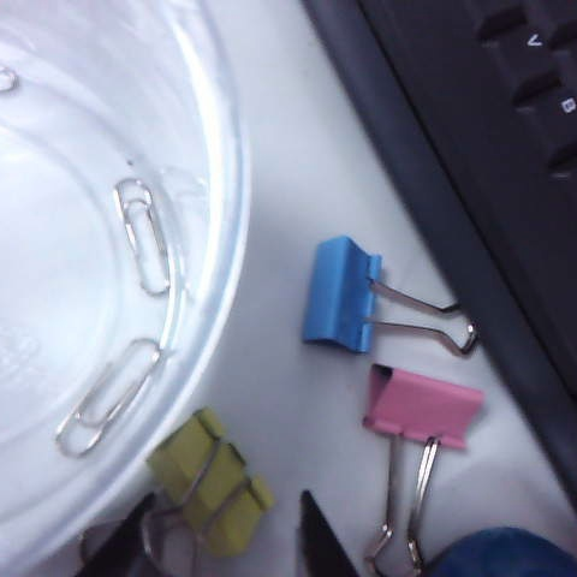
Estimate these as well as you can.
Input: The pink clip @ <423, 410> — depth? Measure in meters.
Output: About 0.13 meters from the camera.
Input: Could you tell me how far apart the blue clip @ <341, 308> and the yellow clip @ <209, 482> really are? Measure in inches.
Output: Straight line: 2 inches.
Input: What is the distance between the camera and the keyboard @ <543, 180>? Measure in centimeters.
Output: The keyboard @ <543, 180> sits about 14 centimeters away.
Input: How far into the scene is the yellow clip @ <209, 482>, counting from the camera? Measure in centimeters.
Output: 11 centimeters from the camera.
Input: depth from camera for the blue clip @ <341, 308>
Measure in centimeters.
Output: Depth: 13 centimeters.
